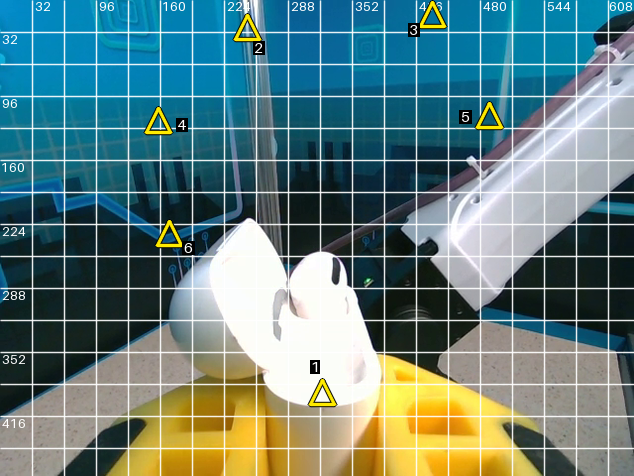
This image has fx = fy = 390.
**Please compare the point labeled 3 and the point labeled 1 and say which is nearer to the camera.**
The point labeled 1

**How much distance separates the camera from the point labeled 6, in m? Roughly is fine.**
Around 0.74 m

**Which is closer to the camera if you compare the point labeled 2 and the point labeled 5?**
The point labeled 5

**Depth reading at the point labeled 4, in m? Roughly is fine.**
Around 0.69 m

